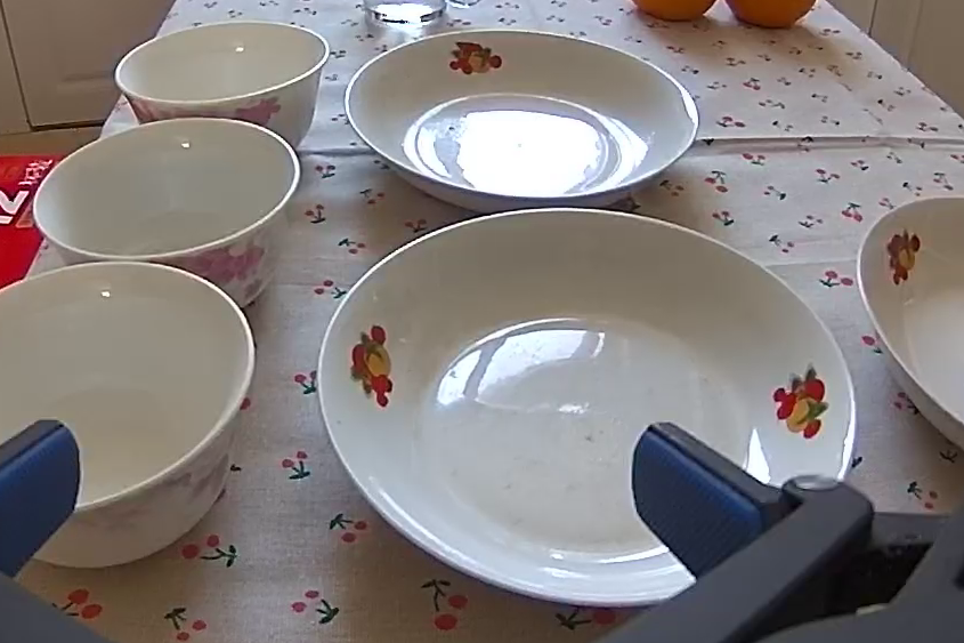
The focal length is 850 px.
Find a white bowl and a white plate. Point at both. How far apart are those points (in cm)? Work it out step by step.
White bowl: at (136, 355), depth ≈ 28.0 cm
White plate: at (496, 118), depth ≈ 46.2 cm
Offset in the image plane ≈ 18.3 cm
Depth offset = 46.2 - 28.0 = 18.2 cm
Straight-line distance = √(offset in the image plane² + depth offset²) = √(18.3² + 18.2²) = 25.8 cm
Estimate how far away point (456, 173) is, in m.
0.420
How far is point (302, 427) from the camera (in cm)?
29.3
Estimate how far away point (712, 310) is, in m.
0.307
